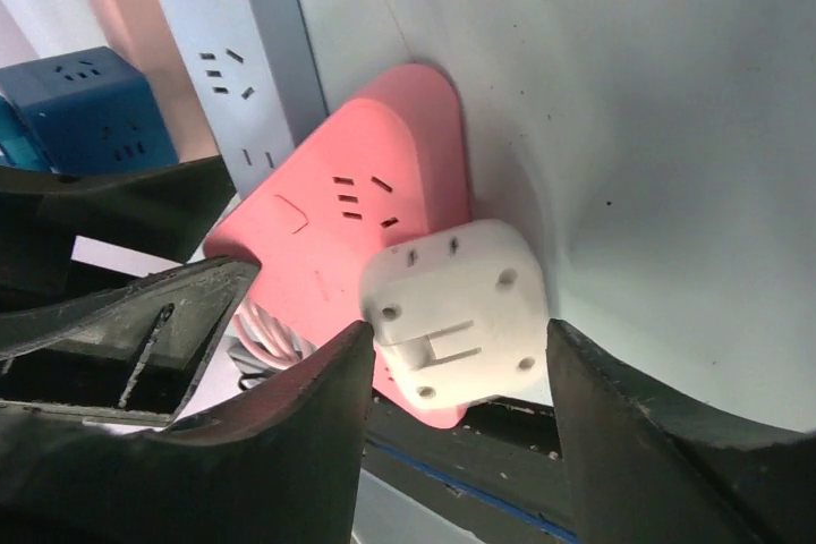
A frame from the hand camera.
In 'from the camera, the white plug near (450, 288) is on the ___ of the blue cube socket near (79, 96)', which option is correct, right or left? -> Right.
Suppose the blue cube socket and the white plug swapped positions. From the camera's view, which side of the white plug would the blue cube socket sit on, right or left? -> Right.
